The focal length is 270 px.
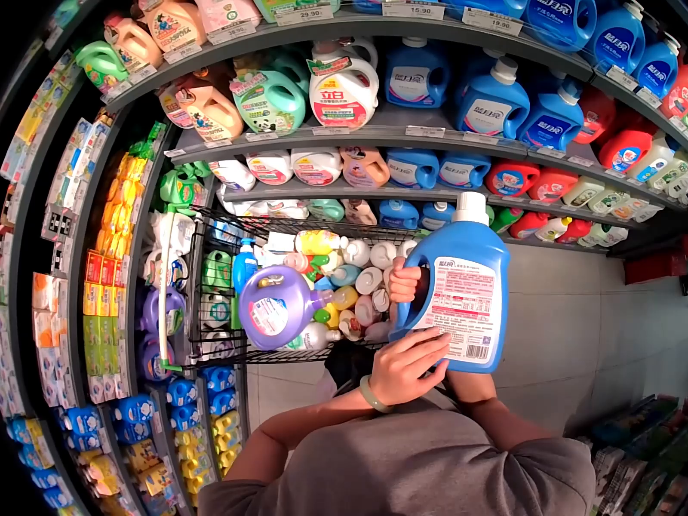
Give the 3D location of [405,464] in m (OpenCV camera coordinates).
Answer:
(0.056, 0.208, 0.201)

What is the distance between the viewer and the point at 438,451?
0.683 feet

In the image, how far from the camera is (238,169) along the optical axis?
0.98 meters

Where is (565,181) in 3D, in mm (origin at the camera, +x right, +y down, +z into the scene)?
(882, -319, 753)

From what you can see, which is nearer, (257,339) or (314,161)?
(257,339)

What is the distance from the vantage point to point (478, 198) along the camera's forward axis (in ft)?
1.20

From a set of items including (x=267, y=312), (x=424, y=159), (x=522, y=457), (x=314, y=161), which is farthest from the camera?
(x=314, y=161)

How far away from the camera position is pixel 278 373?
1.54 m

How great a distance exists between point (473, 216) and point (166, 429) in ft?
4.45

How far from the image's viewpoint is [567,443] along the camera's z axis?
0.470 ft

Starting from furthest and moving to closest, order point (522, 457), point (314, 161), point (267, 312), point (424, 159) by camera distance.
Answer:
point (314, 161)
point (424, 159)
point (267, 312)
point (522, 457)

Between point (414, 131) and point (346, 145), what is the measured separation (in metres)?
0.27

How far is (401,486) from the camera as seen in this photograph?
0.17m

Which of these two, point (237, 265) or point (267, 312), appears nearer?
point (267, 312)

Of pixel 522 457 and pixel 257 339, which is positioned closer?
pixel 522 457

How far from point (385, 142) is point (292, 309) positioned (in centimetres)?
58.2

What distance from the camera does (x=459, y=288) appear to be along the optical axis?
340 millimetres

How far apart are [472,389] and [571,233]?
1.43 meters

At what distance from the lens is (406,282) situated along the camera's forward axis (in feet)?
1.33

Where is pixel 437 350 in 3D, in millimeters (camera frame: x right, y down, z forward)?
(122, 123, 318)

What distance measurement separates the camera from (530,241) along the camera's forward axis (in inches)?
53.47

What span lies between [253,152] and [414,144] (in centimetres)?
59.9

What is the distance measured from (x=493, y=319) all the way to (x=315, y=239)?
0.60 meters
